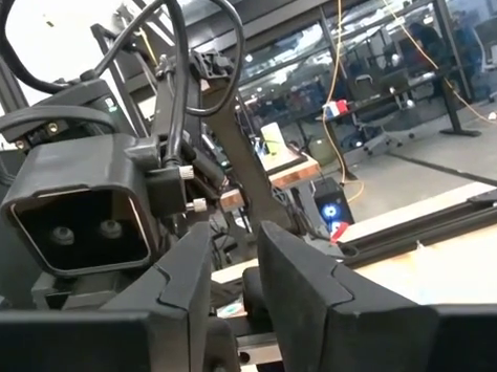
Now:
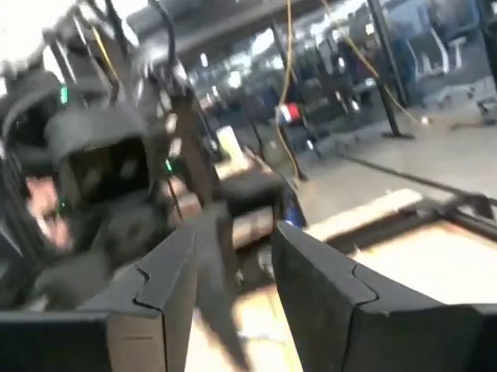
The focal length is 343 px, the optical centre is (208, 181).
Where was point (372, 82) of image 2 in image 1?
[431, 75]
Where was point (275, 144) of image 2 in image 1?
[321, 141]
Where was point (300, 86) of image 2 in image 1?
[349, 82]
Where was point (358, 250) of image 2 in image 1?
[419, 244]
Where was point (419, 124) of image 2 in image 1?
[486, 119]
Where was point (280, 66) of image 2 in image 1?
[328, 61]
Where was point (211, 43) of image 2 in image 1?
[254, 38]
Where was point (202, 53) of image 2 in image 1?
[246, 49]
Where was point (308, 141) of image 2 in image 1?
[357, 140]
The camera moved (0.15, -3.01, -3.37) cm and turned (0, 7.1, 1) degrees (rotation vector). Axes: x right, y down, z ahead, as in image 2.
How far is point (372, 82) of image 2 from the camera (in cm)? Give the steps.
Same point in image 1: (431, 75)
Lens distortion: small
With the camera's turn undone = (431, 75) rotated by (0, -7.1, -1) degrees = (373, 79)
Disparity in y = 79 − 82 = -3 px, too small to triangulate
Depth ≈ 429.6 cm
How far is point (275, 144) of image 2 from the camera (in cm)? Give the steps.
Same point in image 1: (321, 141)
Lens distortion: small
With the camera's turn undone = (321, 141) rotated by (0, -7.1, -1) degrees = (275, 141)
Disparity in y = 141 − 144 = -3 px, too small to triangulate
Depth ≈ 423.8 cm
